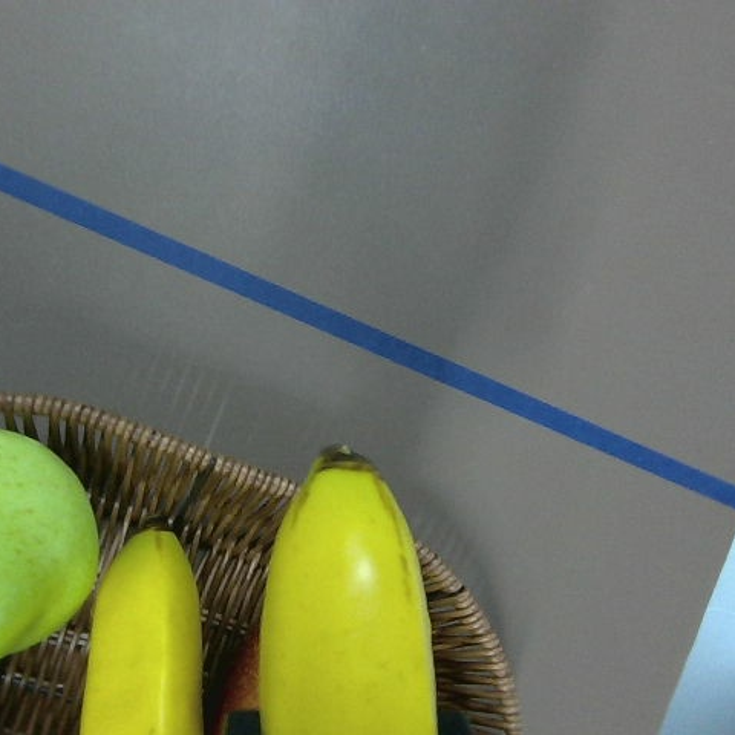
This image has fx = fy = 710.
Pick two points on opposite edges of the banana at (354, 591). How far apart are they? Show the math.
True span ≈ 3.5 cm
Endpoints: (265, 591), (423, 591)
Span in pixels = 423 - 265 = 158 px
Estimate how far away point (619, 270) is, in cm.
31.9
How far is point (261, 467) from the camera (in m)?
0.298
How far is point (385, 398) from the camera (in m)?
0.304
